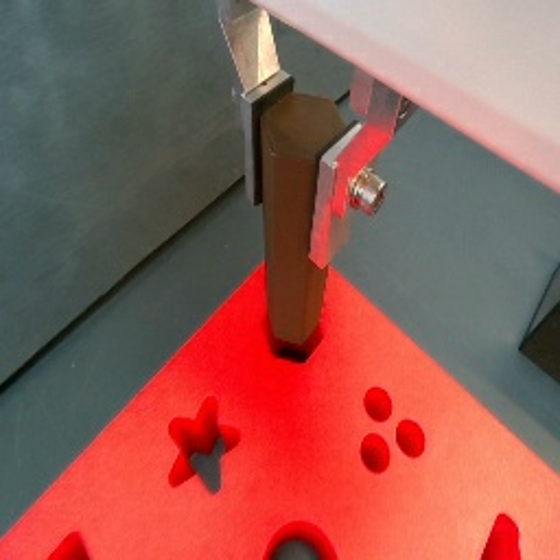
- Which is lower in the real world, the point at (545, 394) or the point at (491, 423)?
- the point at (545, 394)
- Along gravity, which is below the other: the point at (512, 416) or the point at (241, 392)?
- the point at (512, 416)
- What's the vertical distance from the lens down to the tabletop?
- 0.225m
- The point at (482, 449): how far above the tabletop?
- 0.049m
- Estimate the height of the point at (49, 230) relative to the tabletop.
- 0.046m
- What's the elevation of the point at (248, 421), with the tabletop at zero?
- 0.049m
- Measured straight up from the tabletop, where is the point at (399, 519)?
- 0.049m
